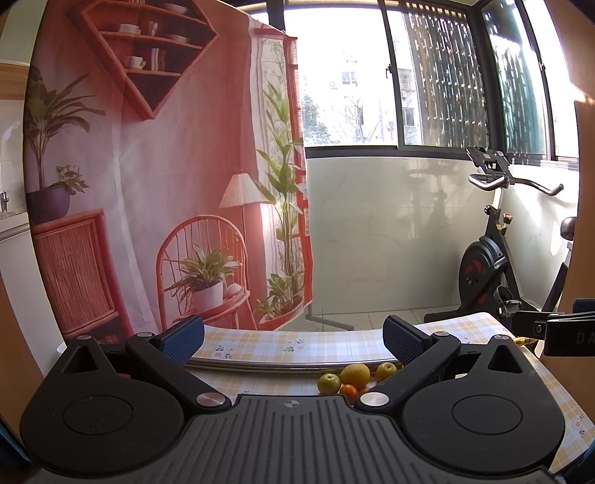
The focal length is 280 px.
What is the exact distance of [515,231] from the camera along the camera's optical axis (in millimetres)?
1167

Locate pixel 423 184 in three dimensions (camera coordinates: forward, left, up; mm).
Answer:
(1522, -793, 409)

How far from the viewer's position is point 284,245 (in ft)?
4.308

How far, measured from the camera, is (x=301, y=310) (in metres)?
1.459

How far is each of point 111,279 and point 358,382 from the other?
2.188 feet

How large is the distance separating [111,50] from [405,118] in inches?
64.74

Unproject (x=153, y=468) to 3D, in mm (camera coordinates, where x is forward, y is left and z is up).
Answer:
(36, 27, -41)

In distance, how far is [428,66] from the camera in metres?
1.452

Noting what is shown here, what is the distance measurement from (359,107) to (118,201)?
4.810 ft

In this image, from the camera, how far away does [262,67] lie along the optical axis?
1.032m

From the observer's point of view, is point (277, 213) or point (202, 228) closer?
point (202, 228)

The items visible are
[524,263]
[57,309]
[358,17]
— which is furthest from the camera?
[358,17]

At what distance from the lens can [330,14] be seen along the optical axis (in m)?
1.342

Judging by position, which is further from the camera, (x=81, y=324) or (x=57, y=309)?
(x=81, y=324)

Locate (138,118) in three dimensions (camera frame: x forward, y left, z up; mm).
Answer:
(647, 445, 386)

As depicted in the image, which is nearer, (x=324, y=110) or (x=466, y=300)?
(x=466, y=300)

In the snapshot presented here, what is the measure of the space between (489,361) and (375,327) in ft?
5.379

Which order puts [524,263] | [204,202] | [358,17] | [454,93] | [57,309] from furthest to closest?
[454,93] → [358,17] → [524,263] → [204,202] → [57,309]

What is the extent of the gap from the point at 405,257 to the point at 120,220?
1.535 m

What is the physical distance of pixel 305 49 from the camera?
143.5 centimetres

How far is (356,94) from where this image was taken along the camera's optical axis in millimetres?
1501

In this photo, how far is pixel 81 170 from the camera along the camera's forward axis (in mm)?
532

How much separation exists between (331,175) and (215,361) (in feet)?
4.066
